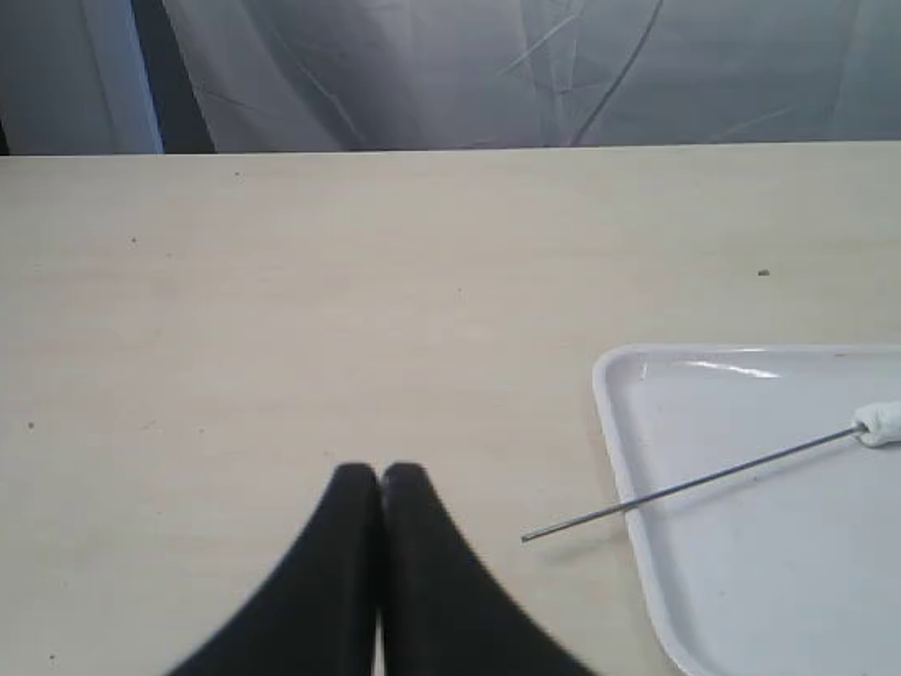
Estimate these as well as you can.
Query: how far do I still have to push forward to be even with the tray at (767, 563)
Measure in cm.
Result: 15.8
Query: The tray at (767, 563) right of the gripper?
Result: Yes.
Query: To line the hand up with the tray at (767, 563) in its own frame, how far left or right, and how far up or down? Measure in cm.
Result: right: 15.0 and down: 13.1
